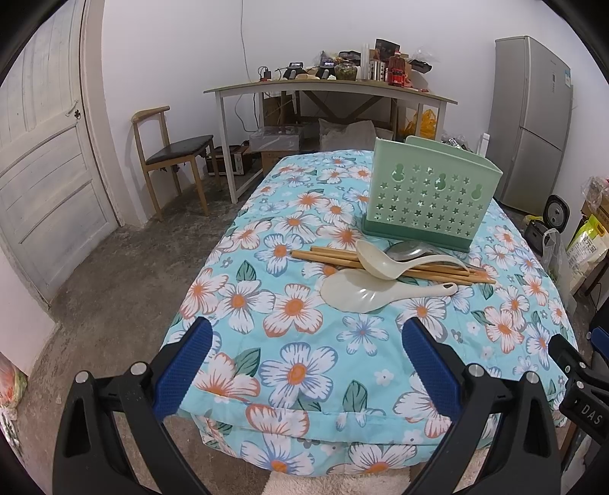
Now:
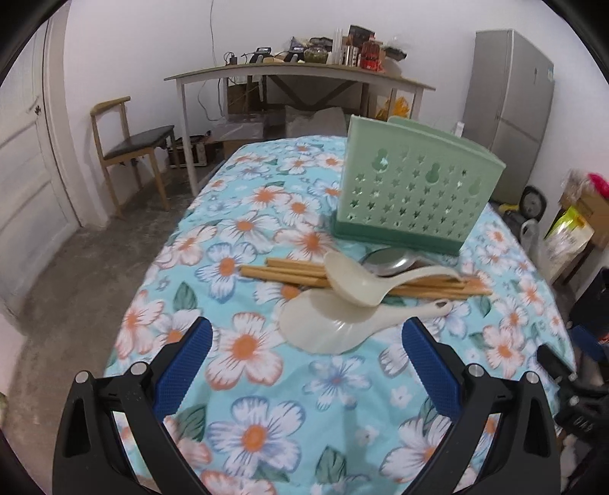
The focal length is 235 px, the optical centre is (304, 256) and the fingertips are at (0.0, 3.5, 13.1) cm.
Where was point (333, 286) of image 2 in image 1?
[362, 265]
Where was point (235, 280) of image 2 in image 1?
[287, 260]
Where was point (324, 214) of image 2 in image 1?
[356, 216]
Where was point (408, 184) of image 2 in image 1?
[421, 191]
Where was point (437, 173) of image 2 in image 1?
[444, 181]
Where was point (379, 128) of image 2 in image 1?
[396, 147]
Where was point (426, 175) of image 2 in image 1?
[435, 183]
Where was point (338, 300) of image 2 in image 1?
[365, 276]
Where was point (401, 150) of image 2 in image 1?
[414, 164]
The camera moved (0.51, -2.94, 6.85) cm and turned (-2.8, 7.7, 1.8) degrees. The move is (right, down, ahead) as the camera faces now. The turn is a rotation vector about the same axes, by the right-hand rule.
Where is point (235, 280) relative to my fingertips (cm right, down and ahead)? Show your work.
In image 1: (287, 260)
Lens distortion: small
With the camera's turn undone = (287, 260) rotated by (2.8, -7.7, -1.8) degrees = (255, 250)
Parallax in y = 250 − 280 = -30 px
Pixels from centre = 250 − 256 = -6 px
Depth = (focal length × move down − pixels from centre × move ahead) ÷ parallax = (235 × (-2.94) − (-6) × 6.85) ÷ (-30) = (-690.9 − (-41.1)) ÷ (-30) = -649.8 ÷ (-30) = 21.7 cm
Right of the camera ≈ -6.6 cm
Down from the camera ≈ 2.2 cm
From the fingertips = (right, down, depth) − fingertips = (-6.6, 2.2, 21.7) − (0.0, 3.5, 13.1) = (-6.6, -1.3, 8.6) cm
Would the fingertips close on that exact spot? no
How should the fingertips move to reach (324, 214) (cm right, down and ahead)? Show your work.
In image 1: (356, 216)
Lens distortion: too large to triangulate
Depth ≈ 29.9 cm
Right of the camera = (x − centre x) × depth ÷ focal length = (324 − 304) × 29.9 ÷ 235 = 2.5 cm
Down from the camera = (y − centre y) × depth ÷ focal length = (214 − 256) × 29.9 ÷ 235 = -5.3 cm
From the fingertips = (right, down, depth) − fingertips = (2.5, -5.3, 29.9) − (0.0, 3.5, 13.1) = (2.5, -8.8, 16.8) cm
Would the fingertips close on that exact spot? no
